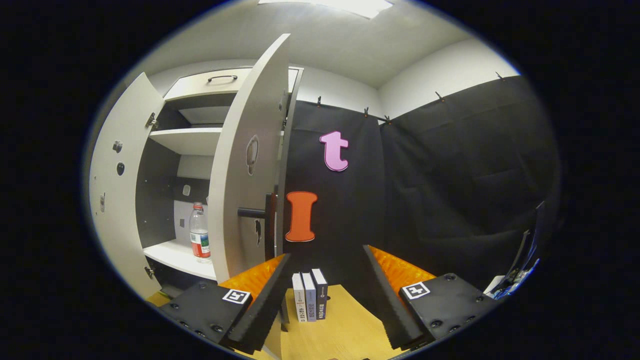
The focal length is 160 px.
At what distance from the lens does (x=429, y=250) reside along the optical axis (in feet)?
2.161

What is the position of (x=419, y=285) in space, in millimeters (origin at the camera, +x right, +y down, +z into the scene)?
(57, 66, 60)

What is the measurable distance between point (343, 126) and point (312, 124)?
22.0cm

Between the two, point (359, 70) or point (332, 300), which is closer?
point (332, 300)

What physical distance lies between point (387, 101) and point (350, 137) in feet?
4.258

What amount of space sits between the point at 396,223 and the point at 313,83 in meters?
1.873

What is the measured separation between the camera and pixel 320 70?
1.665 metres

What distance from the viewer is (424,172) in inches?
31.21

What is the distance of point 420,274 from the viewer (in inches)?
3.00

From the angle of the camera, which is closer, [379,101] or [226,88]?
[226,88]

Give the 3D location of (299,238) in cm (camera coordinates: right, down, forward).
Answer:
(-11.4, 33.8, 82.5)

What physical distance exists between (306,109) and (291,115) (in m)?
0.753

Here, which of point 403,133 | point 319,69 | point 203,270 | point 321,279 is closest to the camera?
point 203,270

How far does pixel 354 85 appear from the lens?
1797 mm

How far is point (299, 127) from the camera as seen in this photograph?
97.1cm

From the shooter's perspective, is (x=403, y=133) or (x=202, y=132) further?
(x=403, y=133)

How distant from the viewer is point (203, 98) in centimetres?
36.2

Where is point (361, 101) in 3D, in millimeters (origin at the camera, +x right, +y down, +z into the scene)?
(519, -1189, 1743)

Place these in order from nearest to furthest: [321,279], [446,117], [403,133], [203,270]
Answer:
1. [203,270]
2. [321,279]
3. [446,117]
4. [403,133]

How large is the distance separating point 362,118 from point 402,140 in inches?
14.85

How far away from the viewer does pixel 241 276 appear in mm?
89

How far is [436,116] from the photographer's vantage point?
709 mm

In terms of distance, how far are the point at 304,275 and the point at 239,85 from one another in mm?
847
